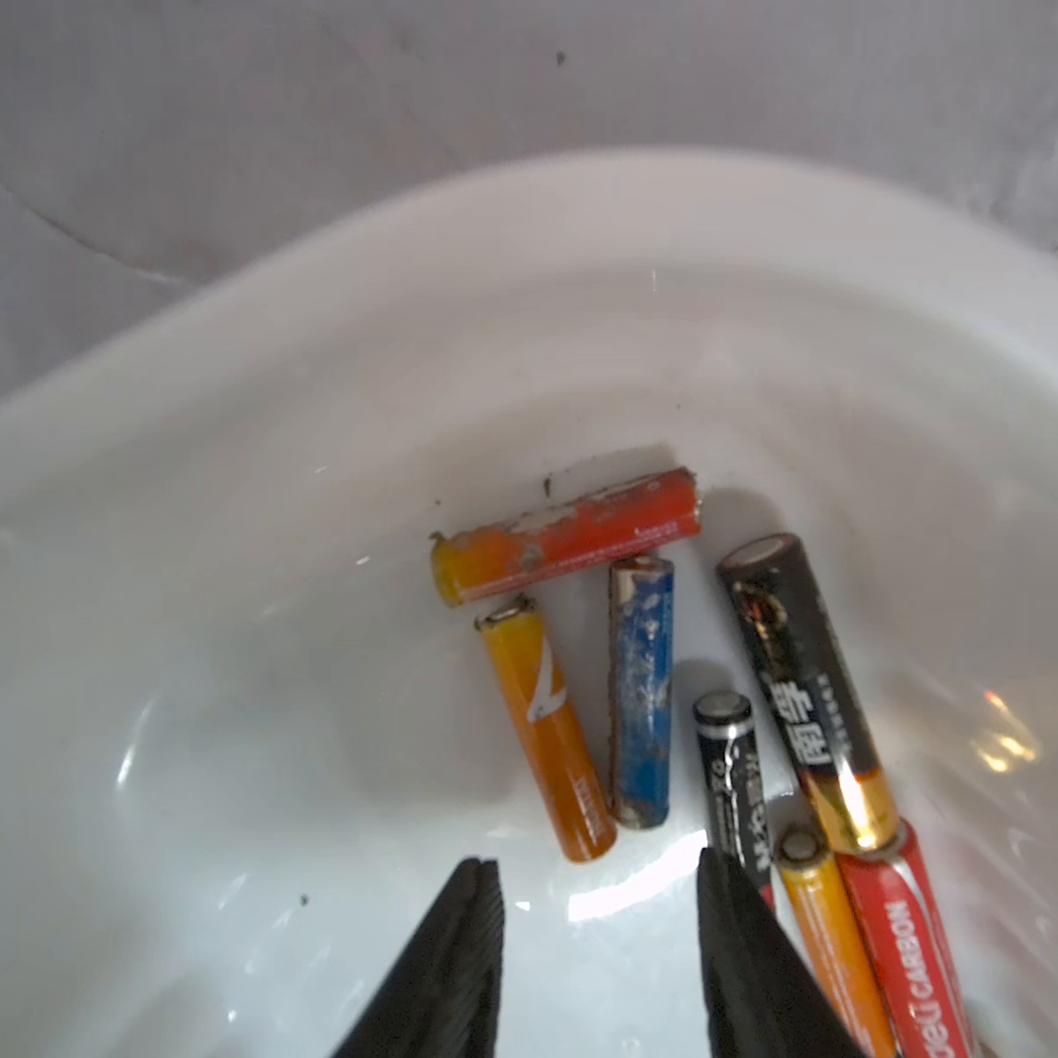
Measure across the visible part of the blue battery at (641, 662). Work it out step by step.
Physical span ≈ 4.5 cm
Opposite edges: (641, 555), (641, 828)
Apparent span = 828 − 555 = 273 px
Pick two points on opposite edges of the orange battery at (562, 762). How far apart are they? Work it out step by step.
Physical span ≈ 4.6 cm
Opposite edges: (502, 607), (599, 855)
Apparent span = √((599 − 502)² + (855 − 607)²) = 266 px
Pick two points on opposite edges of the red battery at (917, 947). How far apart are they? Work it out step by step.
Physical span ≈ 1.3 cm
Opposite edges: (873, 961), (946, 938)
Apparent span = √((946 − 873)² + (961 − 938)²) = 77 px
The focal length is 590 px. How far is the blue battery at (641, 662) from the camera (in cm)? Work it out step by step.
Depth = focal length × physical span ÷ apparent span = 590 × 4.5 ÷ 273 = 9.7 cm
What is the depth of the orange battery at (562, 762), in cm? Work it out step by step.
Depth = focal length × physical span ÷ apparent span = 590 × 4.6 ÷ 266 = 10.2 cm
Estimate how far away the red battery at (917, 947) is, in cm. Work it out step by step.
Depth = focal length × physical span ÷ apparent span = 590 × 1.3 ÷ 77 = 10.0 cm
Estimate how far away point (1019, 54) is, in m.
0.09
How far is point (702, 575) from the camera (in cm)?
10.5
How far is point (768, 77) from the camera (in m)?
0.09
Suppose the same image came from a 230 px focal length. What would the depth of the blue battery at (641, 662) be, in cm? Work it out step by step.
Depth = focal length × physical span ÷ apparent span = 230 × 4.5 ÷ 273 = 3.8 cm
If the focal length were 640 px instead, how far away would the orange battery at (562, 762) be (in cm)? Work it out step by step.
Depth = focal length × physical span ÷ apparent span = 640 × 4.6 ÷ 266 = 11.1 cm
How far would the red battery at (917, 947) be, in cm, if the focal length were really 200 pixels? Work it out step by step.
Depth = focal length × physical span ÷ apparent span = 200 × 1.3 ÷ 77 = 3.4 cm
